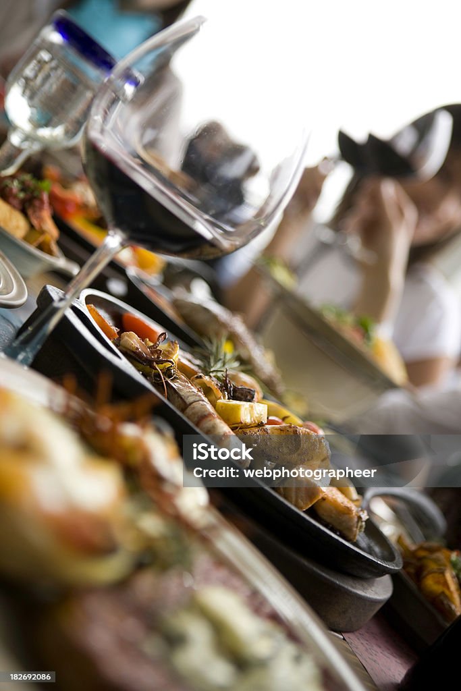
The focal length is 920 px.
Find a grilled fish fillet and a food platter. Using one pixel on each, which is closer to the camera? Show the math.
Grilled fish fillet: pixel (287, 445), depth: about 62.9 cm
Food platter: pixel (247, 499), depth: about 55.3 cm
Comparison: 55.3 < 62.9
Answer: food platter
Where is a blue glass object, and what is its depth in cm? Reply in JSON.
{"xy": [83, 42], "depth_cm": 85.3}
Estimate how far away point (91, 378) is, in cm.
53.7
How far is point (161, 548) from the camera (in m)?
0.416
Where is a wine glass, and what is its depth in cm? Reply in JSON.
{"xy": [182, 157], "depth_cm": 59.6}
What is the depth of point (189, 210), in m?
0.584
